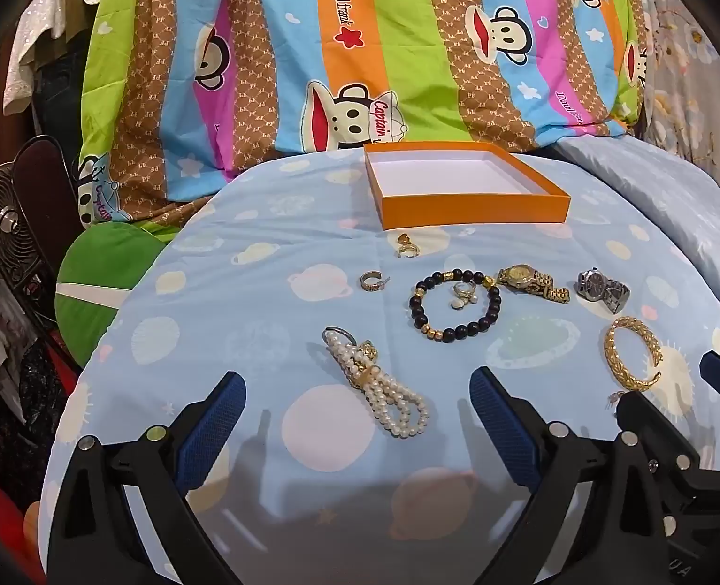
nearer the camera, the pearl keychain at <379, 383> or the gold charm at <407, 247>: the pearl keychain
more distant of the striped monkey blanket at <402, 78> / the small pearl earring at <463, 296>: the striped monkey blanket
point <332, 314>-point <571, 242> closer to camera: point <332, 314>
lens-to-blue sheet at <262, 246> distance: 258 millimeters
point <213, 405> depth (from camera): 83 millimeters
depth reading for point <366, 297>: 199 millimeters
range to point <382, 91>: 494 millimeters
